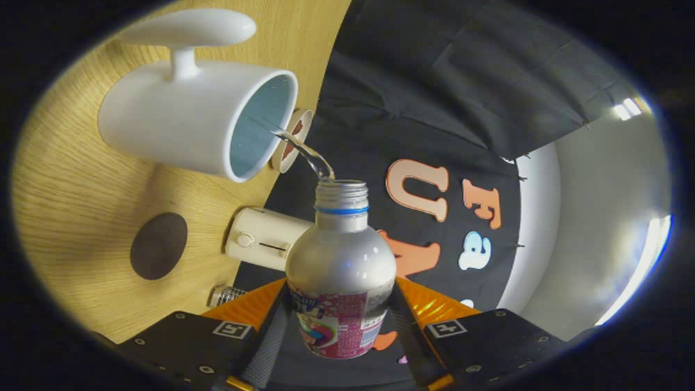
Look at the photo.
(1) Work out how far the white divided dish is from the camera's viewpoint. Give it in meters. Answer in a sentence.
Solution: The camera can't see the white divided dish from here.
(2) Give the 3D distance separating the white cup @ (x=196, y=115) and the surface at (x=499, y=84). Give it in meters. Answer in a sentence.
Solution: The distance of the white cup @ (x=196, y=115) from the surface at (x=499, y=84) is about 1.040 metres.
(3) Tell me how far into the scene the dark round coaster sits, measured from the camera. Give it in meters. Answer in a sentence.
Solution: By my estimate, the dark round coaster is 0.187 metres from the camera.
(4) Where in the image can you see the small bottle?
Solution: (x=340, y=274)
